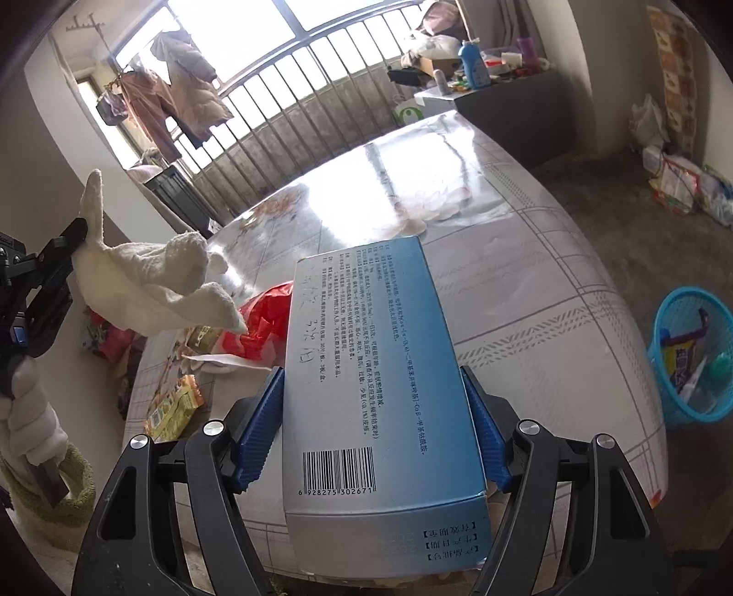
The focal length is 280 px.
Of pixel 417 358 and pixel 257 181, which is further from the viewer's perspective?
pixel 257 181

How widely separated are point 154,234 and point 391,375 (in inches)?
57.86

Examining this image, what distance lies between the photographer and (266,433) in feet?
0.27

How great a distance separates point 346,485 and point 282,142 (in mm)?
2424

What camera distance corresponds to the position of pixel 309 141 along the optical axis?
197.9 centimetres

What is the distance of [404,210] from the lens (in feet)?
0.93

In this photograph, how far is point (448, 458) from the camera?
3.02 inches

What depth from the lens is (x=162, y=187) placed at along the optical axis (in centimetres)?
120.6

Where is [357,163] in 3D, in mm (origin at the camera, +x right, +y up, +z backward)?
(-30, 224, -420)

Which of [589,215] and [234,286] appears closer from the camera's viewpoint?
[234,286]

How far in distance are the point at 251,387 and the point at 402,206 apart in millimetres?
235

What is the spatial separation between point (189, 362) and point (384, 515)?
340mm

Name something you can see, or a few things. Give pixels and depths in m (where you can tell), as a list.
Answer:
- floral-clothed table (527, 284): 0.170 m
- blue-and-silver cardboard box (376, 390): 0.096 m
- white glove (161, 280)

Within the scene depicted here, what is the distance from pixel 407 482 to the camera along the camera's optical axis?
7.3 centimetres

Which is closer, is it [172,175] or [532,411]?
[532,411]

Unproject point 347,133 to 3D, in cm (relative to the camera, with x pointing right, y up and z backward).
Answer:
(-23.3, 136.5, -198.2)

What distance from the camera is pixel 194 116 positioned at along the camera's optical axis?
3.721ft

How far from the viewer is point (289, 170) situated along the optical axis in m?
2.13
